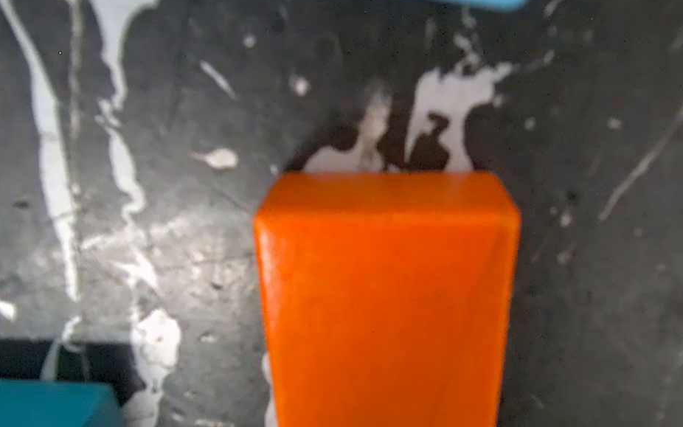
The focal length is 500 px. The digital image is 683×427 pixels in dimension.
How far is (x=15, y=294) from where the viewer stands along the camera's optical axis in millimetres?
78

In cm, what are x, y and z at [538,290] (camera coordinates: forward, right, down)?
(6.7, 2.8, 1.0)

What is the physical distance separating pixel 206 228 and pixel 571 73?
0.164 ft

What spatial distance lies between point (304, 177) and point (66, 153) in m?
0.031

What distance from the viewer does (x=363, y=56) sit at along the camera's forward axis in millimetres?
59

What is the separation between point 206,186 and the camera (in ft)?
0.223

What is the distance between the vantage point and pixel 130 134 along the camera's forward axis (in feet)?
0.219

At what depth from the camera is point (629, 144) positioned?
0.191 feet

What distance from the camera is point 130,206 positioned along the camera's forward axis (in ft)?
0.231

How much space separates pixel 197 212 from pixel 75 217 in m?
0.017

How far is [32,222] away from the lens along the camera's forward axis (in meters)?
0.073

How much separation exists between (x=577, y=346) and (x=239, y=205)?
2.06 inches

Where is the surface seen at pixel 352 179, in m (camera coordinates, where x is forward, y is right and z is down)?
(0.062, 0.002, -0.004)

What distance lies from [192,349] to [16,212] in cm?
2.9

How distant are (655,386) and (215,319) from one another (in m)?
0.068

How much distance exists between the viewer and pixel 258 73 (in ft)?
0.203

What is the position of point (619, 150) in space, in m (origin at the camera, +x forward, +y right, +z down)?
(0.059, 0.035, -0.007)

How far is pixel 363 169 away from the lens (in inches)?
2.52
